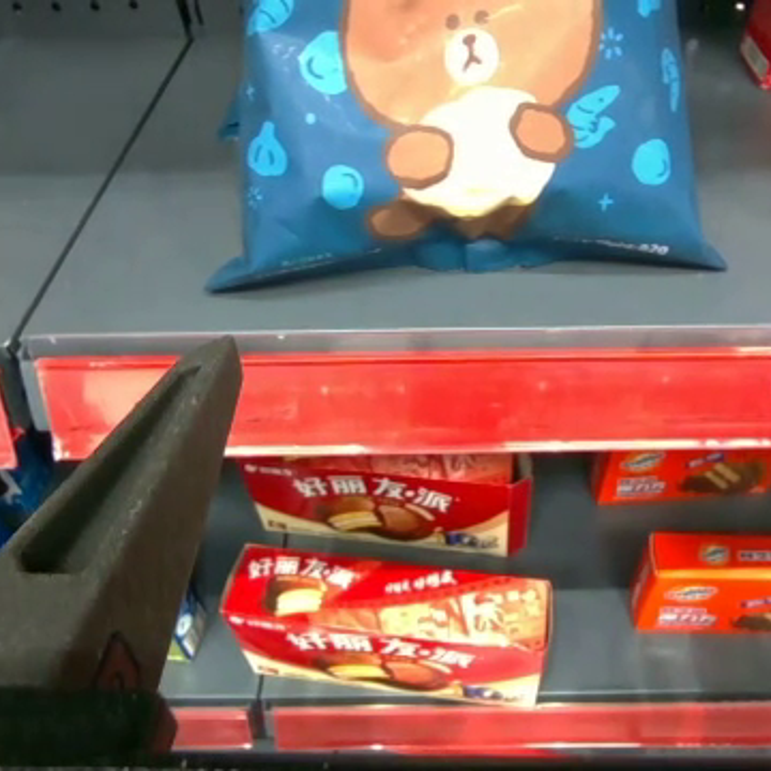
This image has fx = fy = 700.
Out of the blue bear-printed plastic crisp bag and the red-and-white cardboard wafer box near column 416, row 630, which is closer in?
The blue bear-printed plastic crisp bag
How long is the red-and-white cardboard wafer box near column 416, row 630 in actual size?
236 millimetres
